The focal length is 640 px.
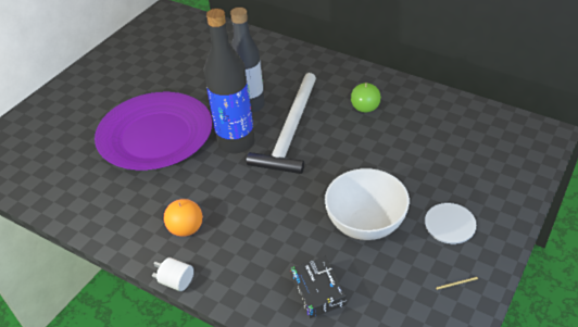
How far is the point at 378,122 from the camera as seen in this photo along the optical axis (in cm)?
134.4

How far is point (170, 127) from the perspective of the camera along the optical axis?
136.4 cm

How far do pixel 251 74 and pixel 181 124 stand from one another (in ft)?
0.610

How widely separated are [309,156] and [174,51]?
1.618ft

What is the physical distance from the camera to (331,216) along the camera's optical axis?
1090 mm

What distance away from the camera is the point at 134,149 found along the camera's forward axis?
1.323 meters

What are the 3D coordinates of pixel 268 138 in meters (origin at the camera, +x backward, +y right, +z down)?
(-1.329, -0.041, -0.052)

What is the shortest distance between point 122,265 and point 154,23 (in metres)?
0.753

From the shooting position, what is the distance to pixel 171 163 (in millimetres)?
1263

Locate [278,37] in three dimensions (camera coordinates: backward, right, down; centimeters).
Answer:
(-158.3, -2.5, -31.0)

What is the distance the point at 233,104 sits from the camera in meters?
1.214

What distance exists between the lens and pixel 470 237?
1117 millimetres

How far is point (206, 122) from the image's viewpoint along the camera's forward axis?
1.346 m

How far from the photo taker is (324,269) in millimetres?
1056

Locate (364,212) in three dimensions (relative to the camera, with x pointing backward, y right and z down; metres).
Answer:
(-1.168, 0.138, 0.089)
